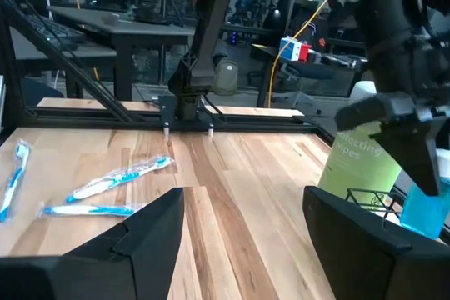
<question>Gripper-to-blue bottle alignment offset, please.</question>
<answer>193 mm to the right / 95 mm down.</answer>
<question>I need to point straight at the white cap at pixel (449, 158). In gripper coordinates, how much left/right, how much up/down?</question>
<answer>208 mm to the right / 43 mm down.</answer>
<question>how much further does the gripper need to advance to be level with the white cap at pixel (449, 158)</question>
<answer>144 mm.</answer>
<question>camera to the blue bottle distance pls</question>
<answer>269 mm.</answer>
